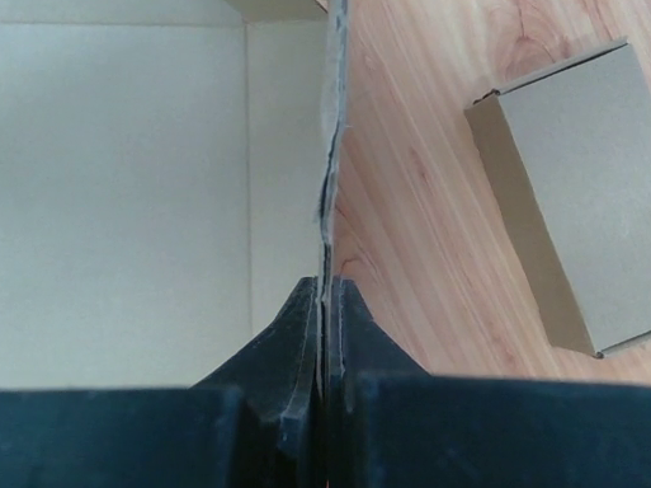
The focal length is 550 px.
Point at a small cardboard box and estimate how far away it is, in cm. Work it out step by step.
Position in the image: (599, 215)
Edges: (543, 70), (645, 337)
Apparent size = sqrt((645 - 543)^2 + (337 - 70)^2) = 286 px
Actual size: about 17.7 cm
Depth = focal length * actual size / apparent size = 550 * 17.7 / 286 = 34.0 cm
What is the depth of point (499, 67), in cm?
38.7
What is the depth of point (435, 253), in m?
0.386
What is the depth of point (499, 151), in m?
0.358
